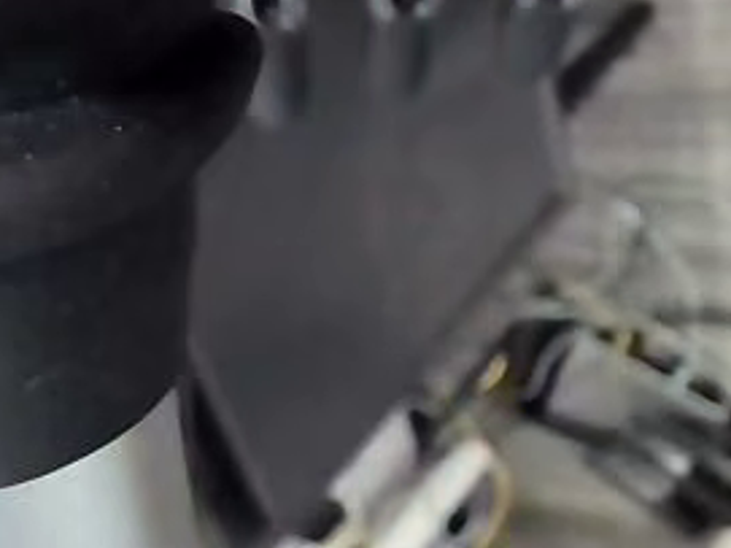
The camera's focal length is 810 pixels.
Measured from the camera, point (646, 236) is 873 millimeters away.
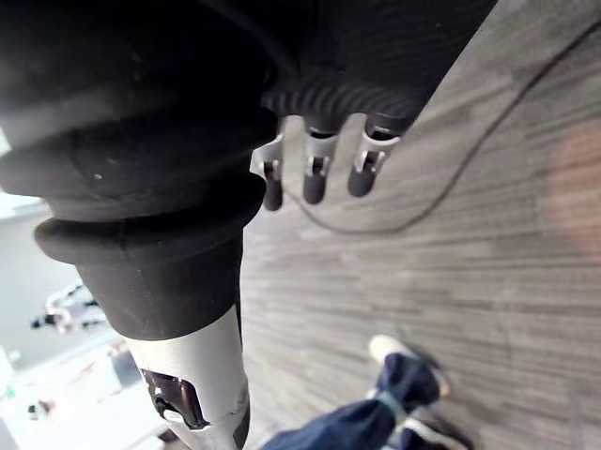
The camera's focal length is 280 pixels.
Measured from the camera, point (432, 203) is 666 millimeters away.
